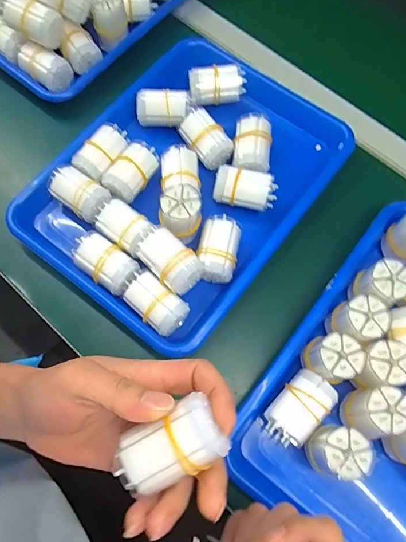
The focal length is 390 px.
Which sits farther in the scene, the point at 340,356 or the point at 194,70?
the point at 194,70

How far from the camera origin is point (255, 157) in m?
0.42

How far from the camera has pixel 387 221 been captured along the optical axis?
41.7 cm

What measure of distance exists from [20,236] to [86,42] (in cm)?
25.0

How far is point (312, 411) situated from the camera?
33.2 cm

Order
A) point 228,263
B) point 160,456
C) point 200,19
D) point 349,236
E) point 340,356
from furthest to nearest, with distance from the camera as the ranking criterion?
1. point 200,19
2. point 349,236
3. point 228,263
4. point 340,356
5. point 160,456

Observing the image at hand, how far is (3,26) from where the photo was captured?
0.47 m

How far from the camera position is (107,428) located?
258mm

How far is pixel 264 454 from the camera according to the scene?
35.0 centimetres

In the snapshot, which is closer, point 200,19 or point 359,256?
point 359,256

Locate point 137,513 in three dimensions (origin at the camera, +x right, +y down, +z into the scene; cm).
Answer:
(-3.6, 13.5, 20.9)

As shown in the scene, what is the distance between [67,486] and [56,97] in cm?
44.9

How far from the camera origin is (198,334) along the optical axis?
1.207ft

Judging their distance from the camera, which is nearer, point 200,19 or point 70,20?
point 70,20

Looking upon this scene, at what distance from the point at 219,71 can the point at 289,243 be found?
212 millimetres

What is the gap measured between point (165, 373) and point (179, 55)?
1.326 ft

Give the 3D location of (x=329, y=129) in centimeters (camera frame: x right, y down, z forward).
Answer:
(14.5, -16.2, 46.2)

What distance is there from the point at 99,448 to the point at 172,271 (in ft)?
0.51

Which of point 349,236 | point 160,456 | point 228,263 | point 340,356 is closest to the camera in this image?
point 160,456

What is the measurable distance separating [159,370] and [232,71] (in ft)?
1.19

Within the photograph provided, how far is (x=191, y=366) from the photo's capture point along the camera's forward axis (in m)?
0.25

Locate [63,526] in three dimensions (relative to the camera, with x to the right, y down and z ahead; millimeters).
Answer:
(-150, 274, 400)

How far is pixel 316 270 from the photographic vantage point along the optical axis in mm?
434
